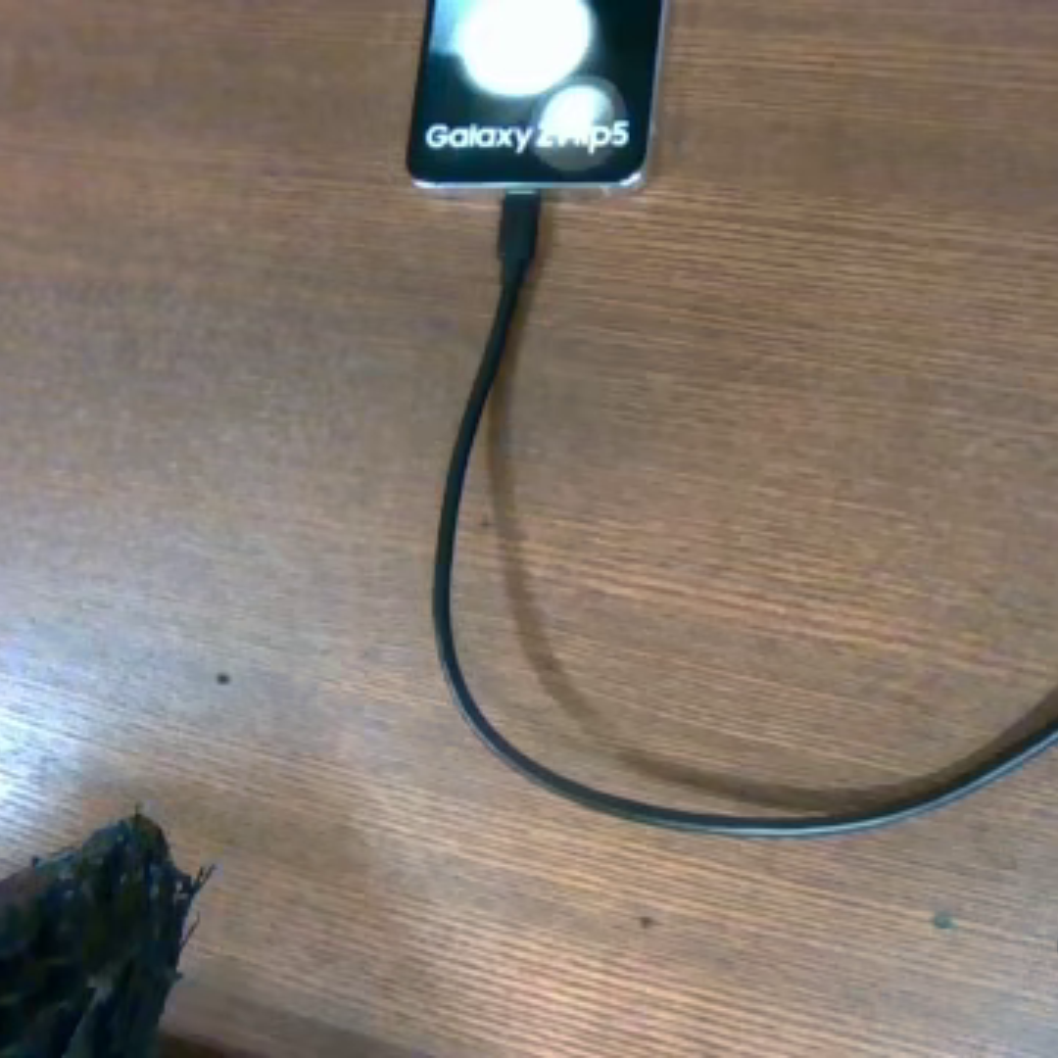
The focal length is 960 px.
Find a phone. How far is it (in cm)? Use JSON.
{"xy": [539, 72], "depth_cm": 26.8}
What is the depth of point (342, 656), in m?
0.265
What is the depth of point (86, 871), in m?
0.080
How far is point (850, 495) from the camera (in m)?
0.240
